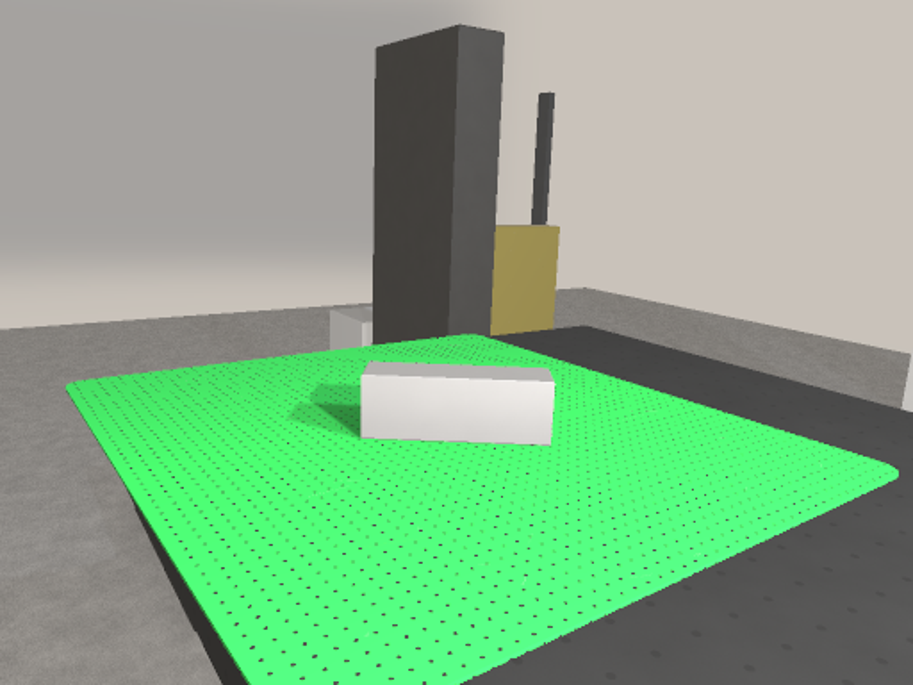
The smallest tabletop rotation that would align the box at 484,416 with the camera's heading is 90°.
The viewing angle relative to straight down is 77°.
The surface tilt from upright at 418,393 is 0°.
